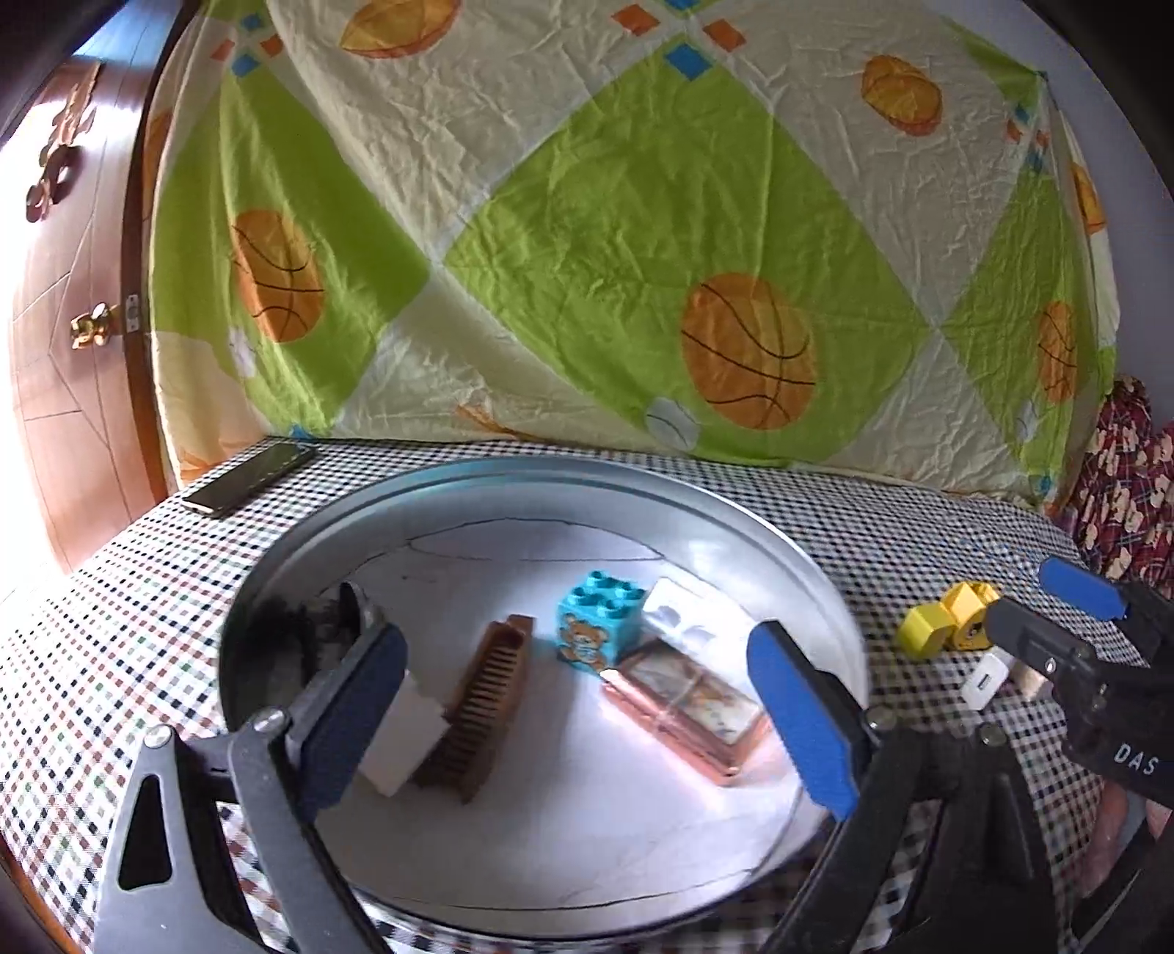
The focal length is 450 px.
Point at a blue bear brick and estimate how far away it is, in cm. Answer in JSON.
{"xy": [596, 624], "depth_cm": 19.0}
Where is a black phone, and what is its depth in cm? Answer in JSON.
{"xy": [221, 494], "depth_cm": 33.4}
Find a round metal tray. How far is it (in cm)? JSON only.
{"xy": [588, 836], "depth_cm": 13.4}
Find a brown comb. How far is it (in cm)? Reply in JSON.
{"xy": [486, 697], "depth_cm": 17.6}
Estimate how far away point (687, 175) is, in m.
0.32
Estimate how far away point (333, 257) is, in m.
0.37
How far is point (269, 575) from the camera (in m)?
0.18
